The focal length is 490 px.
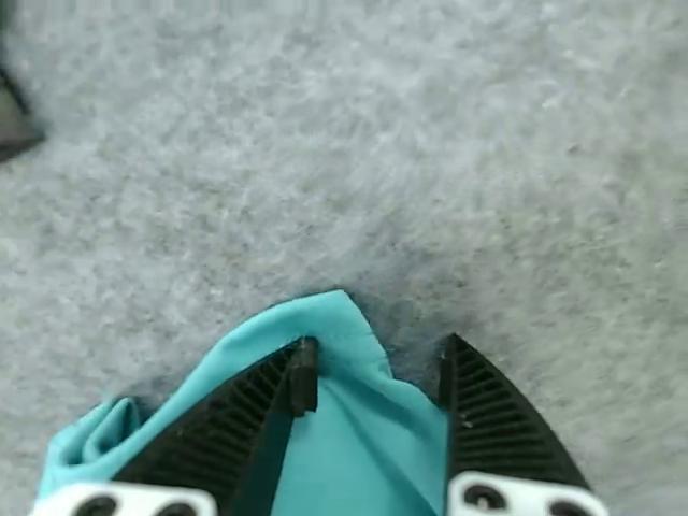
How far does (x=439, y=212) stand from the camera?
103 mm

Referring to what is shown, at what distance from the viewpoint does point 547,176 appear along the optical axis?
0.098 meters

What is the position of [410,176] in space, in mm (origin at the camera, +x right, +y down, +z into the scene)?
(16, -16, 100)

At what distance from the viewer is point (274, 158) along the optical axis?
0.100 m

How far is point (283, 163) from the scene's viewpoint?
100 millimetres

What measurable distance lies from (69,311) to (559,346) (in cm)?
11.9

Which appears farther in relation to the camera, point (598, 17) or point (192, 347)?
point (192, 347)

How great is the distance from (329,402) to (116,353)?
56mm

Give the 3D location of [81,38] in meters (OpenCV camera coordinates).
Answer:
(-0.047, -0.040, 0.091)

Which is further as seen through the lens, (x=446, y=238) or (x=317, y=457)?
(x=317, y=457)

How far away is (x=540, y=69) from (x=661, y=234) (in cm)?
4.5

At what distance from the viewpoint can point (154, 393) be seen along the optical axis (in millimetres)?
132

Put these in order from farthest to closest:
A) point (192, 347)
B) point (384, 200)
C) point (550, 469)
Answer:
point (192, 347) → point (384, 200) → point (550, 469)

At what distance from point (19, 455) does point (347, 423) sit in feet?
0.336

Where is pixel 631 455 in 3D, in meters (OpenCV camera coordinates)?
(0.081, 0.055, 0.133)

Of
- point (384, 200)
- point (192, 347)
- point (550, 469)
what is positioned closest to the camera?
point (550, 469)

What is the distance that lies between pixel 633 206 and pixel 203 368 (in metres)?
0.102

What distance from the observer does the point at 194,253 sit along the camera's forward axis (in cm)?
11.1

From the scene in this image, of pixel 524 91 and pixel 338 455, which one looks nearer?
pixel 524 91

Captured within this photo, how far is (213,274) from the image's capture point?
0.373 feet

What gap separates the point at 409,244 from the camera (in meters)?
0.107

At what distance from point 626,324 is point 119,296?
119 millimetres

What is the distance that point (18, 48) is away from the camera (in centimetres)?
9.3
